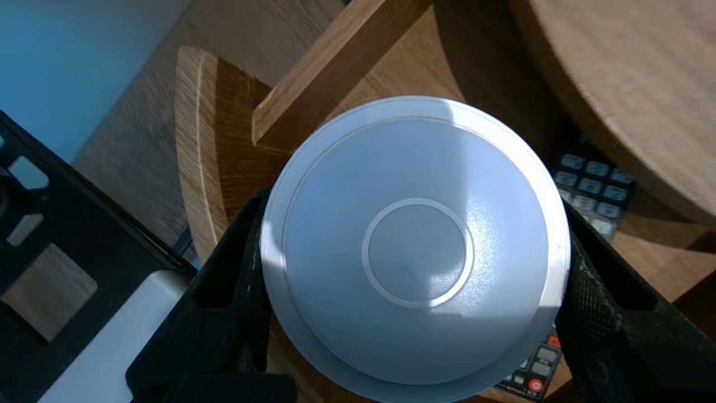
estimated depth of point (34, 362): 0.289 m.
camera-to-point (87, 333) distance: 0.285 m.
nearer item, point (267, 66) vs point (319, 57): Point (319, 57).
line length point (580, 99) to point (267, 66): 0.680 m.
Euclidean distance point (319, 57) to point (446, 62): 0.091 m.
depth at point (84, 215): 0.303 m.
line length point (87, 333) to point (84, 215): 0.097 m.
